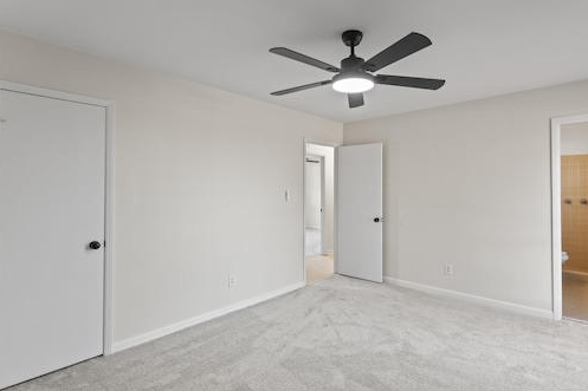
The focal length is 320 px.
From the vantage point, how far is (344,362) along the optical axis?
2562 mm

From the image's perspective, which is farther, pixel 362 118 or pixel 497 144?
pixel 362 118

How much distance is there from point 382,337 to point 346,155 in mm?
2780

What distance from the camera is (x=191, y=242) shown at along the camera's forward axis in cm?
340

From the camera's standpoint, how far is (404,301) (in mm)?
3827

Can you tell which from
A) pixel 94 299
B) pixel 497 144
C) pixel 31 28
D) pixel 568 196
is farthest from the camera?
pixel 568 196

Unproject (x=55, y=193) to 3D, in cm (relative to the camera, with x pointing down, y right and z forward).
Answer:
(-3, -178, 260)

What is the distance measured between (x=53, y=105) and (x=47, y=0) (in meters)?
0.85

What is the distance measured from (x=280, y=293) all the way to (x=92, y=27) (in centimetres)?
332

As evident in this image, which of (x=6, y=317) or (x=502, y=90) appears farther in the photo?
(x=502, y=90)

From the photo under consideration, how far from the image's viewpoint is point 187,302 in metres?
3.37

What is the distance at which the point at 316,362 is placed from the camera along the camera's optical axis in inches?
102

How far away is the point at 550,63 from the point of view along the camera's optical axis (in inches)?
99.6

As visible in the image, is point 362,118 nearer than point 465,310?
No

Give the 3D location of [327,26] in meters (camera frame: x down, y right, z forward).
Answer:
(-1.13, 0.23, 2.08)

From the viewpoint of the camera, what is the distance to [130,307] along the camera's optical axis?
301cm

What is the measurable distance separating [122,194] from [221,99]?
1423mm

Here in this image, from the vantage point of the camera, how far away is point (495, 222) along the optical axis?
11.6 ft

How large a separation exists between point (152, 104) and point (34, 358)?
7.08 feet

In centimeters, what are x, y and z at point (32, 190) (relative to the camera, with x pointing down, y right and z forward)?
(-4, -186, 251)

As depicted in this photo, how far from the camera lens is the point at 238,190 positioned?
12.5 feet

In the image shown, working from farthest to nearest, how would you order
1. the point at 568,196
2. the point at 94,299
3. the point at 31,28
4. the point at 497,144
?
the point at 568,196 > the point at 497,144 > the point at 94,299 > the point at 31,28

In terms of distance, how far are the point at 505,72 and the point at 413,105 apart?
1.27 metres
